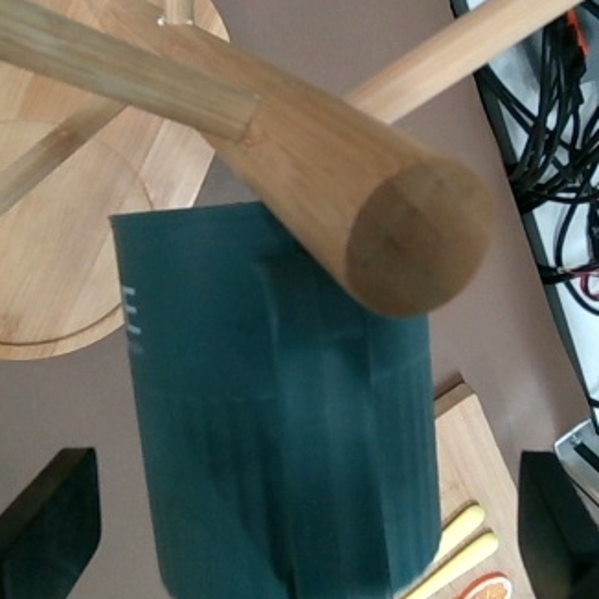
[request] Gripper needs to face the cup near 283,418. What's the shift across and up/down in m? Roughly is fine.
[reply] left: 0.00 m; up: 0.03 m
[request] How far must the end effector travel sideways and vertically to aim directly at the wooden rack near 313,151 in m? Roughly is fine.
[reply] right: 0.00 m; up: 0.08 m
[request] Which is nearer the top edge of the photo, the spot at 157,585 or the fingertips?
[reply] the fingertips
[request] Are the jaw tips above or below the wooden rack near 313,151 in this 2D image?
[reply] below
